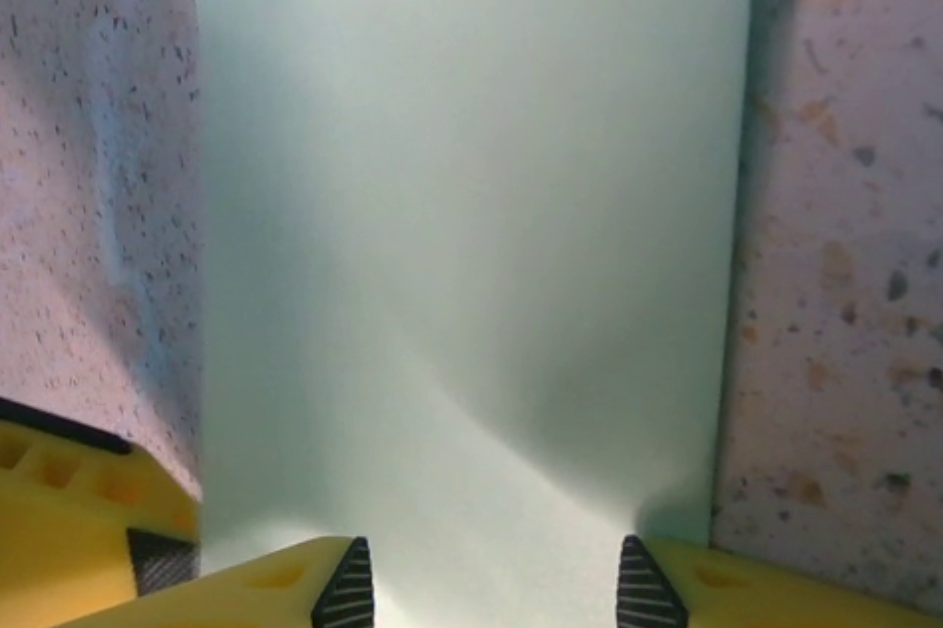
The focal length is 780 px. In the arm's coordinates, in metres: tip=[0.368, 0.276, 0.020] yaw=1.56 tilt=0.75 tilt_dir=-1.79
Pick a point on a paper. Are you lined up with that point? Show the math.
Paper: pixel (472, 134)
Where the gripper would land if it went straight down: (556, 532)
Gap right in the picture ≈ -0.013 m
Gap up in the picture ≈ 0.050 m
Picture right, in the arm's axes = (cos(yaw), sin(yaw)) = (cos(1.56), sin(1.56)) = (0.011, 1.000)
Picture up, in the arm's axes = (-sin(yaw), cos(yaw)) = (-1.000, 0.011)
Move = gap right × picture right + gap up × picture up = -0.013 × (0.011, 1.000) + 0.050 × (-1.000, 0.011) = (-0.050, -0.012) m
New position = tip + move = (0.368, 0.276) + (-0.050, -0.012) = (0.318, 0.264) m
Length of the move = √((-0.050)² + (-0.012)²) = 0.051 m
Lined up (within 0.02 m)? 0.051 ≥ 0.02, so no
